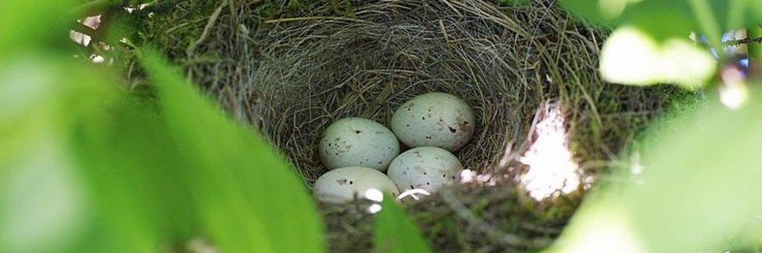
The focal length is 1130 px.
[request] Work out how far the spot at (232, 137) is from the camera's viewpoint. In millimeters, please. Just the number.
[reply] 126
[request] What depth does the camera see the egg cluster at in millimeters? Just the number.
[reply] 302
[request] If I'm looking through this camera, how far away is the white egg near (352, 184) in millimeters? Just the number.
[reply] 270
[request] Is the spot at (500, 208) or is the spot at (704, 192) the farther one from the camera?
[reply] spot at (500, 208)
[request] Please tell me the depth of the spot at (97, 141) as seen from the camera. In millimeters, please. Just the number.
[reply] 124
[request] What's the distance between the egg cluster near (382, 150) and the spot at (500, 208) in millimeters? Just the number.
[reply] 81
